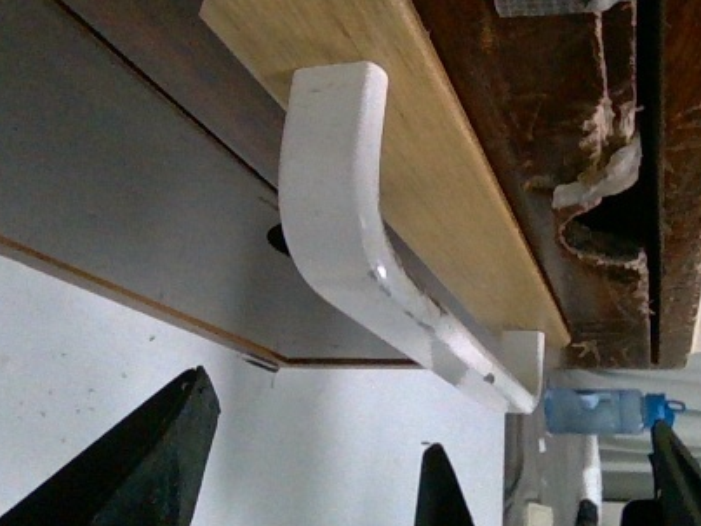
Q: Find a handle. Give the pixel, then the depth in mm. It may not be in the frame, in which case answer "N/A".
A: 371,256, 98 mm
